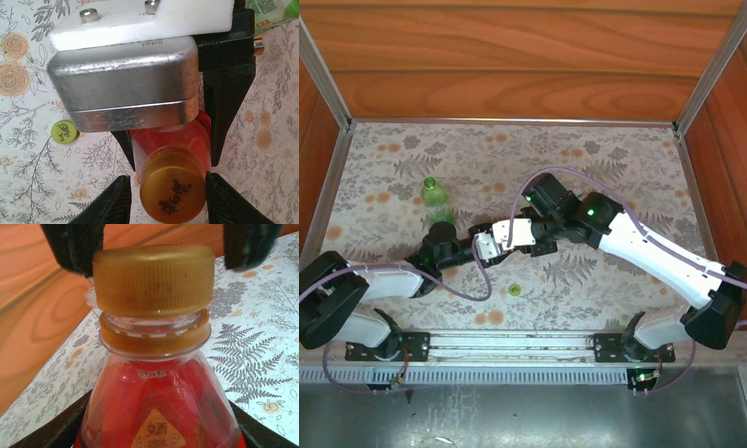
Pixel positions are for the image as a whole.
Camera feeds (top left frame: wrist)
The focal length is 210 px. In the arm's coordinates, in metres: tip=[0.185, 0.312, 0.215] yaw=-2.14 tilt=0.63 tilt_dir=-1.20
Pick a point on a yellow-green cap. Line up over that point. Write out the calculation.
Yellow-green cap: at (64, 131)
Spot straight below the gripper: (167, 183)
Offset right in the picture: about -0.051 m
Offset up in the picture: about 0.016 m
Picture right, in the arm's axes = (cos(yaw), sin(yaw)) = (cos(-2.14), sin(-2.14)) = (-0.539, -0.842)
Picture up, in the arm's axes = (-sin(yaw), cos(yaw)) = (0.842, -0.539)
Move = offset right * picture right + offset up * picture up = -0.051 * (-0.539, -0.842) + 0.016 * (0.842, -0.539) = (0.041, 0.034) m
Goal = tip + move = (0.185, 0.312) + (0.041, 0.034) = (0.226, 0.346) m
Distance to move = sqrt(0.041^2 + 0.034^2) = 0.053 m
Lined up before the move (within 0.02 m)? 0.053 >= 0.02, so no
